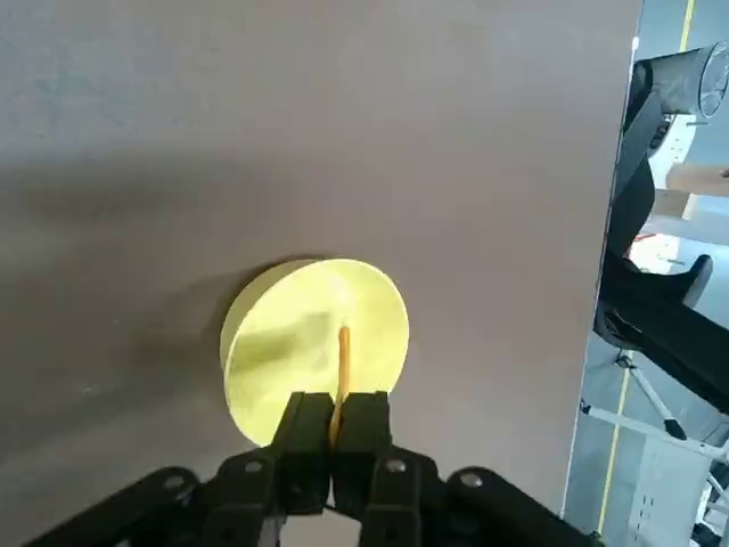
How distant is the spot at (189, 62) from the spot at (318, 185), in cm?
9.4 centimeters.
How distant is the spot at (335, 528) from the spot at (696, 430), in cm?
407.0 centimeters.
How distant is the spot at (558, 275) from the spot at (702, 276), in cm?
86.1 centimeters.
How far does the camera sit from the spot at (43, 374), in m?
0.212 meters.
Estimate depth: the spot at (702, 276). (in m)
1.062 meters.
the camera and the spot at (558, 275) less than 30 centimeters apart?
No.
